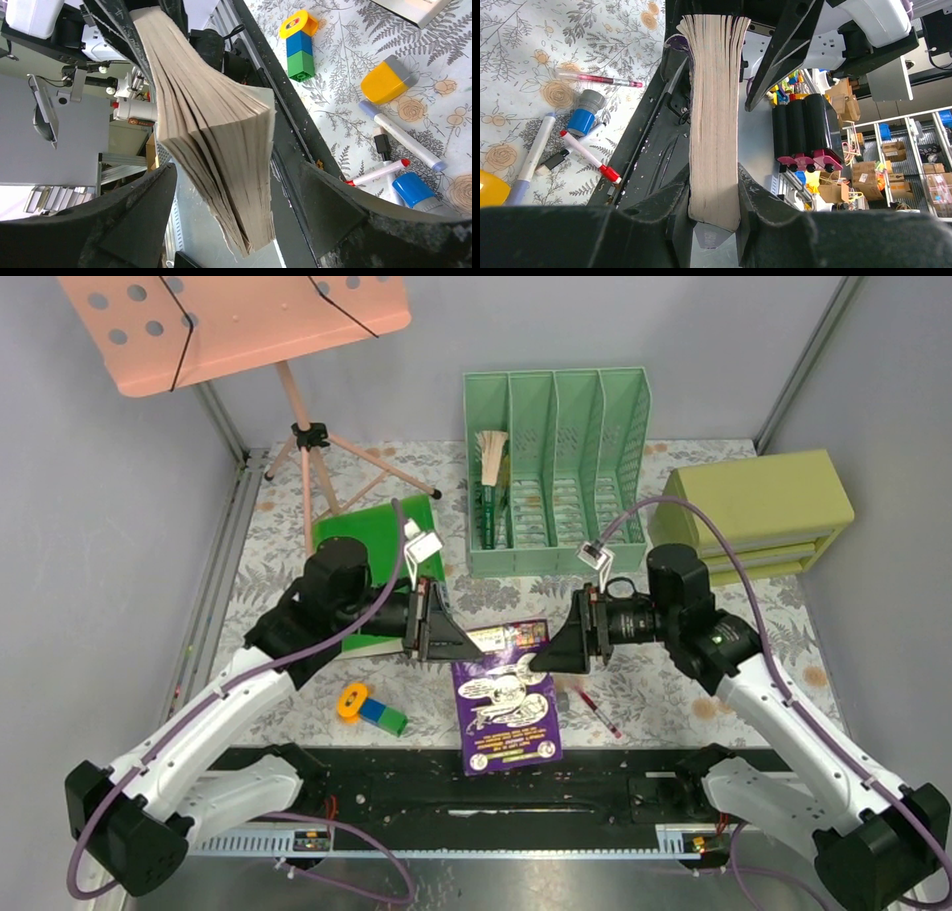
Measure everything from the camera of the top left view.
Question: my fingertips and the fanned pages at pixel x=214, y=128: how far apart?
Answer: about 2.3 inches

